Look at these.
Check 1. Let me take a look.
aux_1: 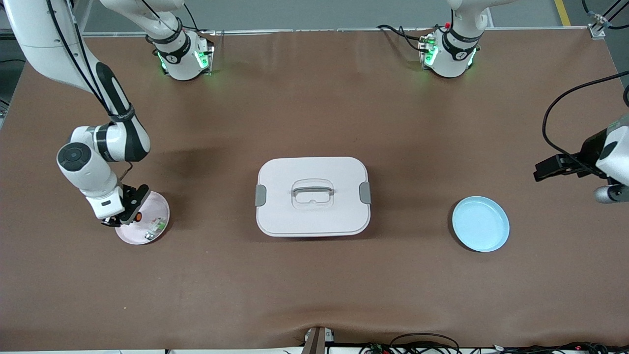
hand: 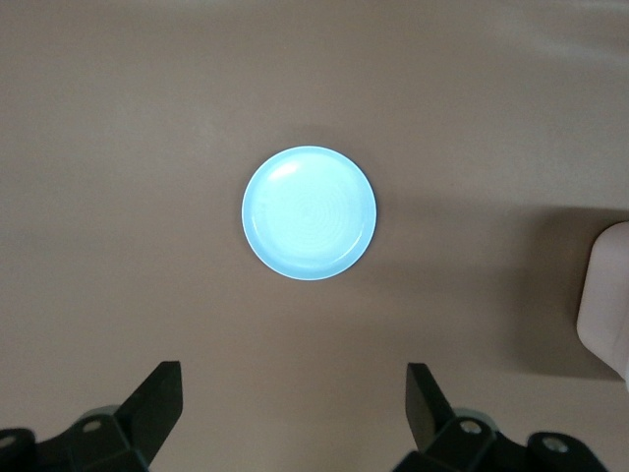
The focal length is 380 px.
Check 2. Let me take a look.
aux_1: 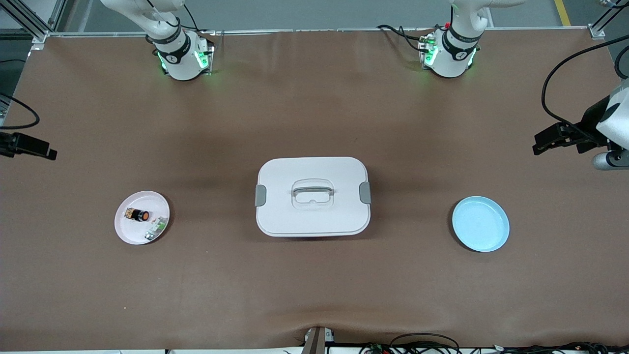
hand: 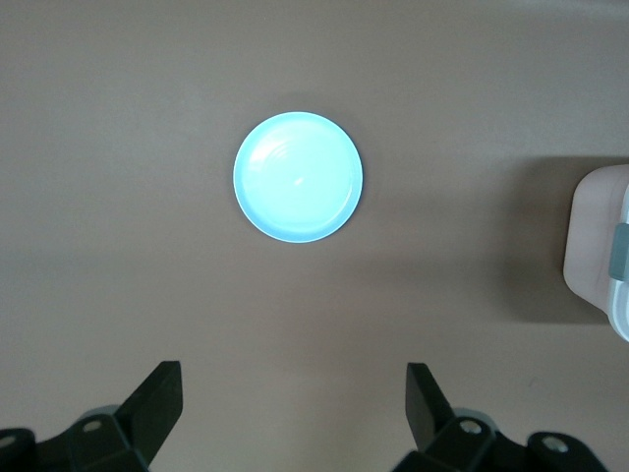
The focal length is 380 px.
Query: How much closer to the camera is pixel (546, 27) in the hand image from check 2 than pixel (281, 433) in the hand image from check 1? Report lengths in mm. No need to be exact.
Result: 82 mm
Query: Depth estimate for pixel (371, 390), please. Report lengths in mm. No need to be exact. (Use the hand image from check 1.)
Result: about 587 mm
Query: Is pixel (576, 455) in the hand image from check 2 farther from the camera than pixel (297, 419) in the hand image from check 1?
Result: no
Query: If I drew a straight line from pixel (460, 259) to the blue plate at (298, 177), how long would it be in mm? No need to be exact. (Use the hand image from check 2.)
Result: about 276 mm
